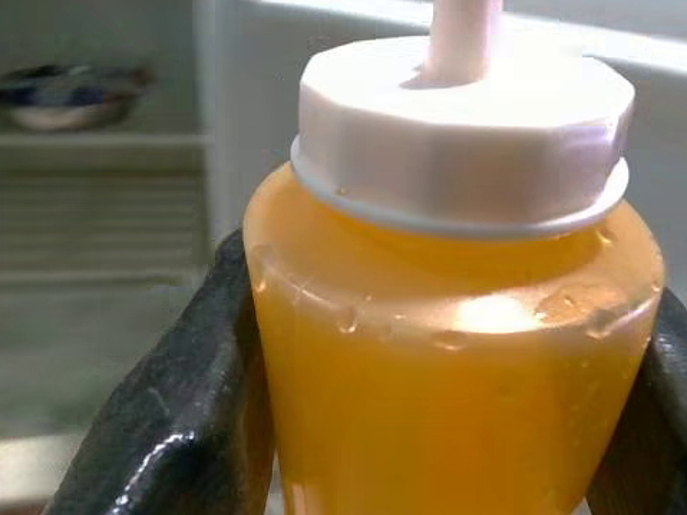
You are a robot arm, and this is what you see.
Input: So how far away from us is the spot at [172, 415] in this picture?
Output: 59 mm.
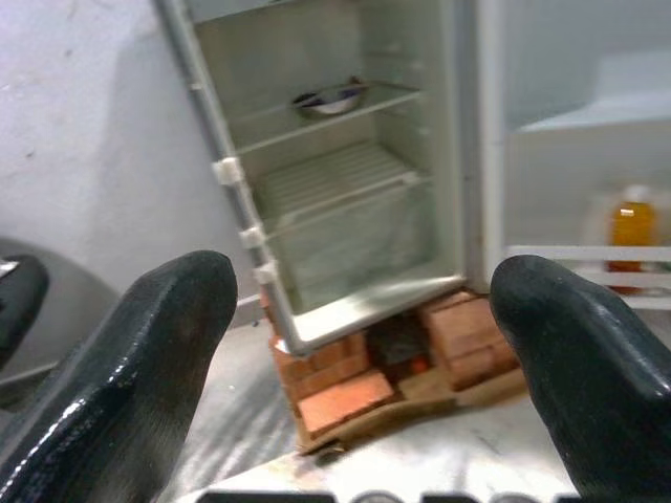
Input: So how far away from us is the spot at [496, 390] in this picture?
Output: 957 mm.
